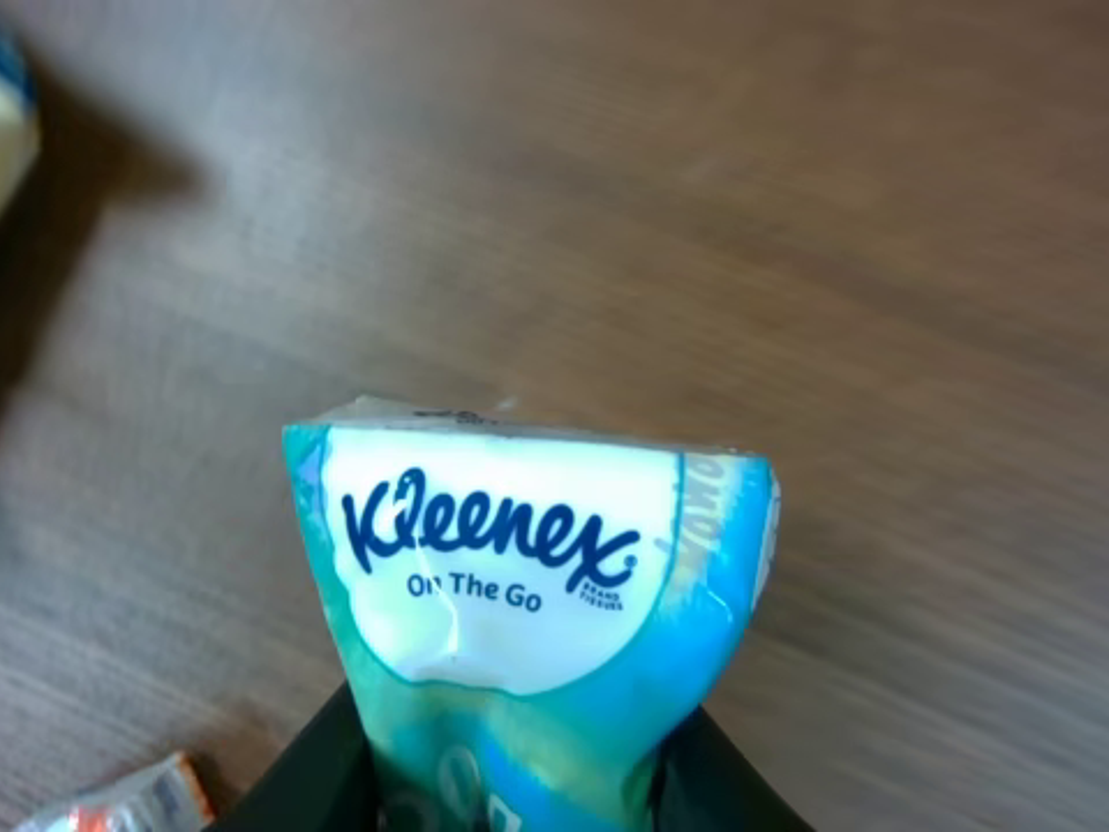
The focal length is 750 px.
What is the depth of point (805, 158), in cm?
14.8
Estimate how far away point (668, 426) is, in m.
0.151
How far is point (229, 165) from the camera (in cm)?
16.3
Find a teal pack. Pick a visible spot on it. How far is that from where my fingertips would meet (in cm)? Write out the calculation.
Where the fingertips would meet: pixel (513, 689), depth ≈ 9.5 cm
Teal pack: pixel (539, 558), depth ≈ 7.1 cm
Forward = object depth − fingertip depth = 7.1 − 9.5 = -2.4 cm
Right of the fingertips ≈ 0.2 cm
Down from the fingertips ≈ -2.1 cm
Distance = √(forward² + right² + down²) = √((-2.4)² + 0.2² + (-2.1)²) = 3.2 cm
